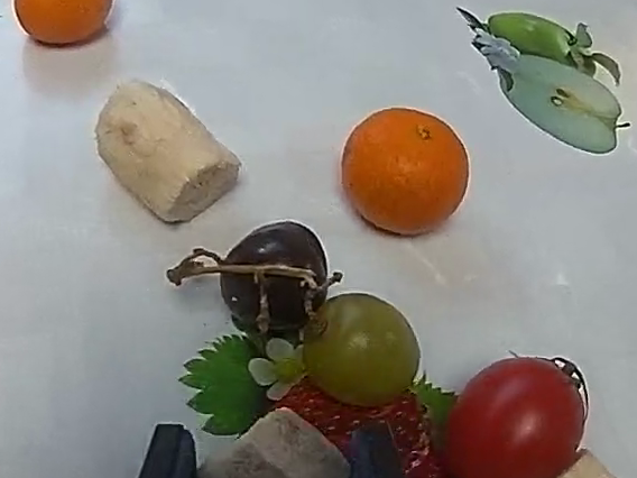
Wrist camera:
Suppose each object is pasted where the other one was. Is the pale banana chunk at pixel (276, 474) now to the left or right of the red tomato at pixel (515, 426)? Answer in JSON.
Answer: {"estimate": "right"}
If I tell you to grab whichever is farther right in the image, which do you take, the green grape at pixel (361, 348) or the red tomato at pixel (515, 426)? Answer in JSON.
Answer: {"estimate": "the red tomato"}
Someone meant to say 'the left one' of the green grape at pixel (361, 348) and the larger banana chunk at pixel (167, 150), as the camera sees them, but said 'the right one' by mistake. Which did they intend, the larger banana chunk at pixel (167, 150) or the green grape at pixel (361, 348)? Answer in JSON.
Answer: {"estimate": "the larger banana chunk"}
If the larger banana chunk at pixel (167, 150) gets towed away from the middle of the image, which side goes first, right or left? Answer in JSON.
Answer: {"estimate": "left"}
